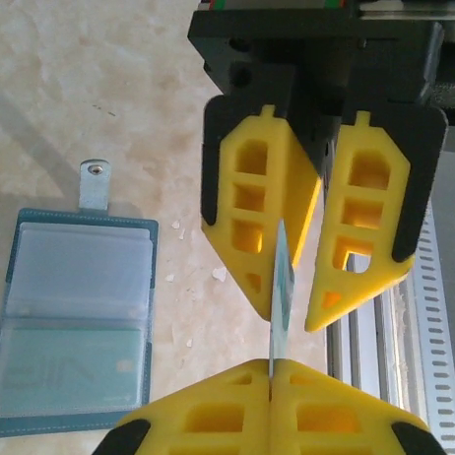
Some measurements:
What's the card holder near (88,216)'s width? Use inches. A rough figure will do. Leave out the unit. 4
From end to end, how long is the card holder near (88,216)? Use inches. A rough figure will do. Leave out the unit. 7
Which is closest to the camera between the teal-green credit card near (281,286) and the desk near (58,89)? teal-green credit card
